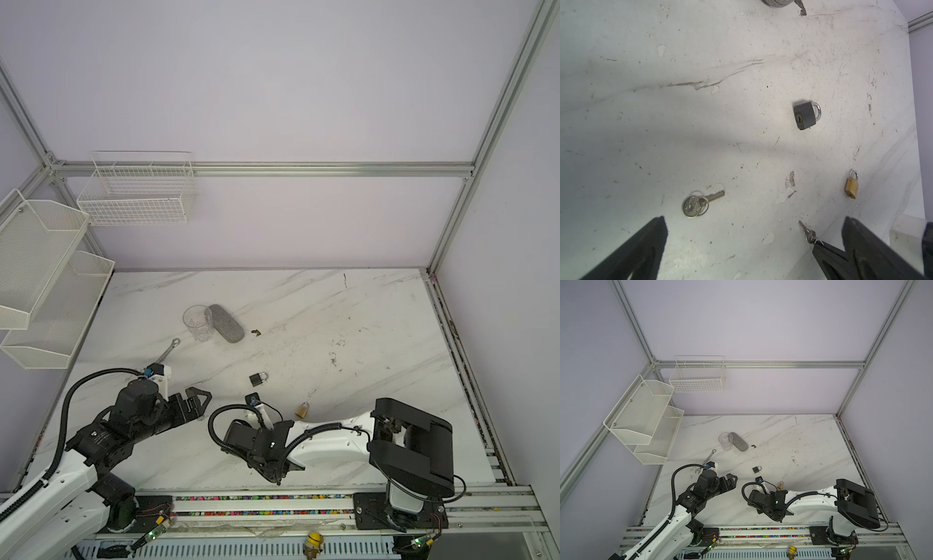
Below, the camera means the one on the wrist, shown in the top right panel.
Operator: In order to align with the dark padlock at 805,114, should the arm translate left or right?
Robot: right
Operator: What's the approach-axis offset to the dark padlock at 805,114 from the fingertips?
Robot: 16.1 cm
